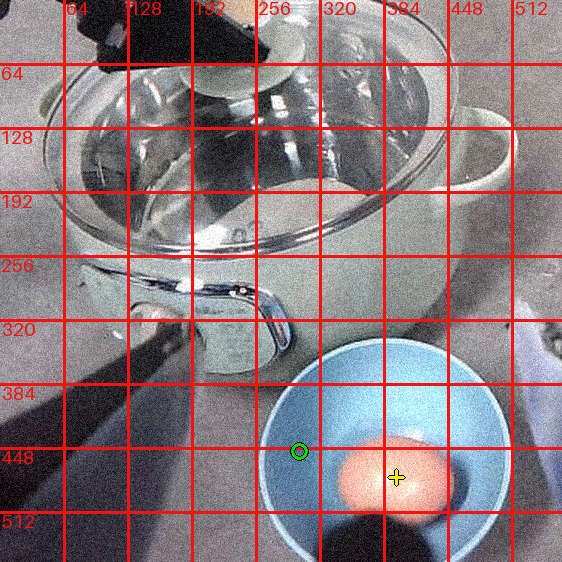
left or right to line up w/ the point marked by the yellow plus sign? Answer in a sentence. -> The point marked by the yellow plus sign is positioned to the gripper's right.
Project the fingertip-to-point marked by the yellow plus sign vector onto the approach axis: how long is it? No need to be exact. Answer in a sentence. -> The forward offset of the point marked by the yellow plus sign from the gripper's fingertips along the tool axis is 15 cm.
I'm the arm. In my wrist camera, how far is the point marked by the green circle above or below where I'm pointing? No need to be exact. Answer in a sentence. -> According to the wrist camera, the point marked by the green circle sits relative to the claw's center line at 18 cm down.
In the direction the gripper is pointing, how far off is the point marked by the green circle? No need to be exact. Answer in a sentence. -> Counting only the direction the gripper points, the point marked by the green circle is ahead of the jaw tips by 17 cm.
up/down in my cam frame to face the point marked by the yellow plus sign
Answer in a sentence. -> From the wrist cam's viewpoint, getting the tool on the point marked by the yellow plus sign means going down.
